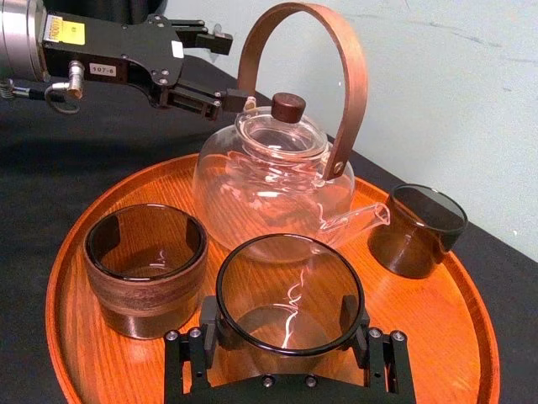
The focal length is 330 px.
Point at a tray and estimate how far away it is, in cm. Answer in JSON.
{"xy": [102, 366], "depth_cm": 18.9}
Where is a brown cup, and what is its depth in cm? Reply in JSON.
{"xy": [146, 250], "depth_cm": 23.9}
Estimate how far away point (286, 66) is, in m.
0.582
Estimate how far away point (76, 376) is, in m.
0.181
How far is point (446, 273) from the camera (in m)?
0.305
